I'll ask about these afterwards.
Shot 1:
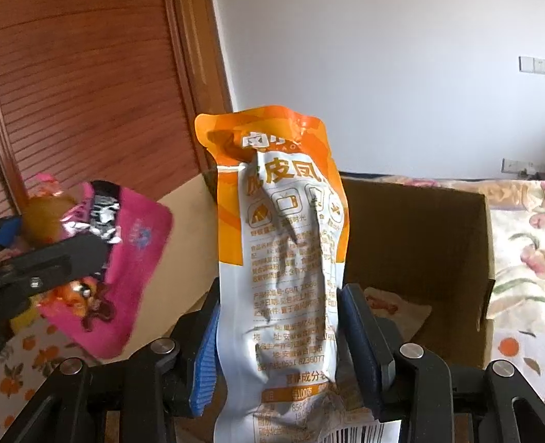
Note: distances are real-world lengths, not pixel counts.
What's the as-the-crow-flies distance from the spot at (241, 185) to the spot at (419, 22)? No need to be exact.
about 1807 mm
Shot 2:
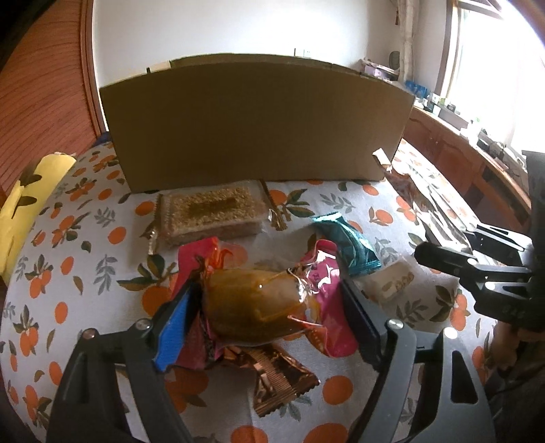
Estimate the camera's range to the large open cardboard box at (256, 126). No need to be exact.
about 164 mm
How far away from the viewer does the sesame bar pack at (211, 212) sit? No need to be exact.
about 156 mm
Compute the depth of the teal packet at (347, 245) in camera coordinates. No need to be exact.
about 153 mm
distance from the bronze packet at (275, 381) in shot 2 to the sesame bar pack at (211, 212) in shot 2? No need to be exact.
about 124 mm
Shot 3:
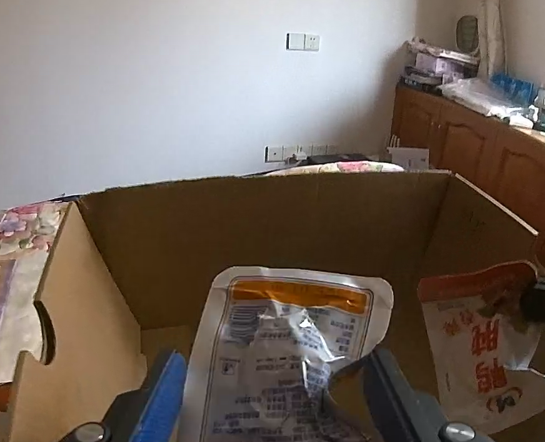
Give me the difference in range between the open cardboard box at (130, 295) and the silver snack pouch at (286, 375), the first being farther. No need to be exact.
about 169 mm
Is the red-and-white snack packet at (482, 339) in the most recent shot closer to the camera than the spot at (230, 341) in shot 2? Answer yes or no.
no
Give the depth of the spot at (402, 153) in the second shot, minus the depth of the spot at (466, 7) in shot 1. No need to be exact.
-828 mm
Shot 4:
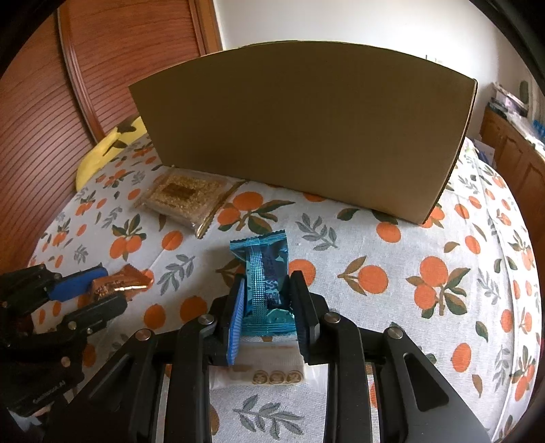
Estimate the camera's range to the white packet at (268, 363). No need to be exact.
about 86 mm
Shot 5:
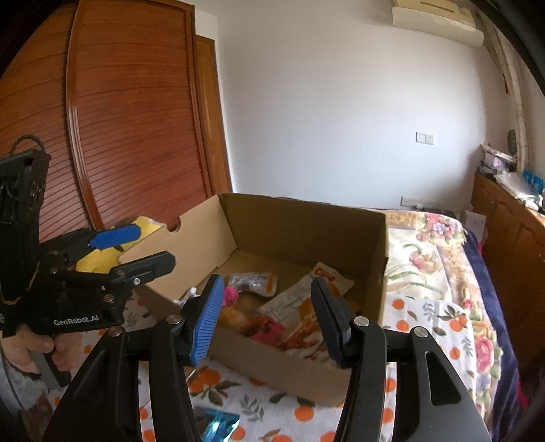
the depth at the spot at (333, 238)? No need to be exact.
about 319 mm
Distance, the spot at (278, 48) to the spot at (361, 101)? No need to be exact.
about 916 mm
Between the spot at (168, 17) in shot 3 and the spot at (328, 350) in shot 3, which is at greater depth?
the spot at (168, 17) in shot 3
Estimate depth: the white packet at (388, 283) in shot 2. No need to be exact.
about 131 mm
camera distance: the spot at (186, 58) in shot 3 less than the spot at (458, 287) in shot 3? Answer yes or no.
no
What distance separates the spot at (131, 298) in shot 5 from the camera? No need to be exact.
about 321 mm
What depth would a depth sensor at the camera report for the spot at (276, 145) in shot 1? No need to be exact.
about 126 mm
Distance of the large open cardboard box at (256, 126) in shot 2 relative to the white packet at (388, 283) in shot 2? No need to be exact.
about 164 mm
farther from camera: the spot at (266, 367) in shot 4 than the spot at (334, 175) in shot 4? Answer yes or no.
no
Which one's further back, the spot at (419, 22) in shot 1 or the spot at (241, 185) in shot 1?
the spot at (419, 22) in shot 1
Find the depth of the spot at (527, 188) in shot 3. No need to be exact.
about 1310 mm
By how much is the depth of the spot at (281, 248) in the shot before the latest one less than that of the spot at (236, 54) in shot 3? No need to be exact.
1600 mm
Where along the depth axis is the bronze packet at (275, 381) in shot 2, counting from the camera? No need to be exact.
about 82 mm
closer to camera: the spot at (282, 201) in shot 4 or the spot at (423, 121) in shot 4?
the spot at (423, 121) in shot 4
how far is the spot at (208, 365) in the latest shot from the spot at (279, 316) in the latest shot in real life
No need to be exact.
about 118 mm
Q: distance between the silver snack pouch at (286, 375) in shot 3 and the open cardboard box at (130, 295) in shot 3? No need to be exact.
about 204 mm
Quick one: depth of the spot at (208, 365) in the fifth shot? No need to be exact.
about 215 mm
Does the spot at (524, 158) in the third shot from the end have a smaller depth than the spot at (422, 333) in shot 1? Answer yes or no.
no
